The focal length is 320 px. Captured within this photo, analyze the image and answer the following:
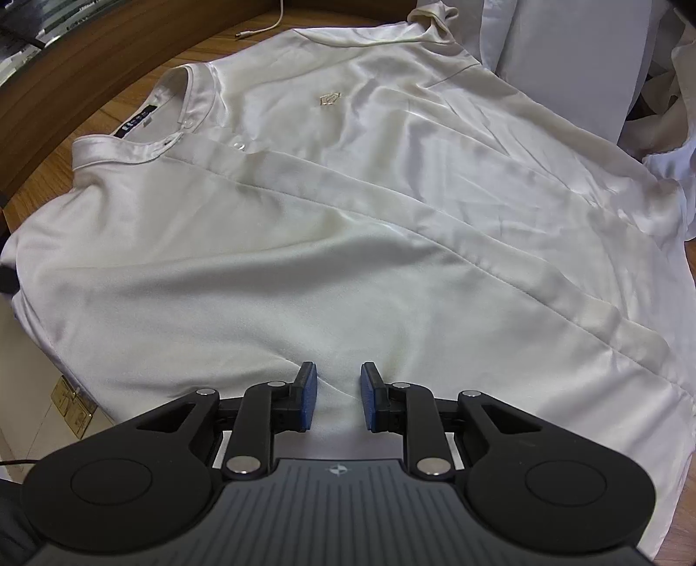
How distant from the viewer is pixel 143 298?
0.187 meters

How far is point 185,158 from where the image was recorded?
24.6 cm

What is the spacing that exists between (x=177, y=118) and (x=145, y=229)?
14.1 cm

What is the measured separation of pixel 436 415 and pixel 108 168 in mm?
320

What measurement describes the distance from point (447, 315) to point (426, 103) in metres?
0.226

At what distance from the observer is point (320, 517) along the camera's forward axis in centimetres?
4.3

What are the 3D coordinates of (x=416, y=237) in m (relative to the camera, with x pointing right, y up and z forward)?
(0.052, 0.038, 0.216)

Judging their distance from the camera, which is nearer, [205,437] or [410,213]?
[205,437]

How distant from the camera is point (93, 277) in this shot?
0.628ft

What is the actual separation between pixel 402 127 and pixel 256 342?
0.745 ft

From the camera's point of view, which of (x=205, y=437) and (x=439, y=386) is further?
(x=439, y=386)

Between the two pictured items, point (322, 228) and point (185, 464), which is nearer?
point (185, 464)

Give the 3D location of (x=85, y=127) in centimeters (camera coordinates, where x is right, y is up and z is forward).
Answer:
(-34.1, 22.2, 29.1)

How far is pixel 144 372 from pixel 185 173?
16.5 cm

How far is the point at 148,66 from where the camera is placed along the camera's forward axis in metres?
0.319

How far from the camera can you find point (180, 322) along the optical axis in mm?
183

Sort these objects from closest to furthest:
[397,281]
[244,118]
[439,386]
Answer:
1. [439,386]
2. [397,281]
3. [244,118]

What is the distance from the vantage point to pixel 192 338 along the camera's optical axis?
7.05 inches

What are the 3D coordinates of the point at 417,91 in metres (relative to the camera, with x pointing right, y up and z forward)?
(0.082, 0.213, 0.289)

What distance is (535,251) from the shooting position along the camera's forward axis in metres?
0.210

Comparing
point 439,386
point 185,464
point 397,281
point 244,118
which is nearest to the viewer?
point 185,464

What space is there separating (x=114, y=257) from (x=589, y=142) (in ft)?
1.571

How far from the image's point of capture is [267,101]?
286mm
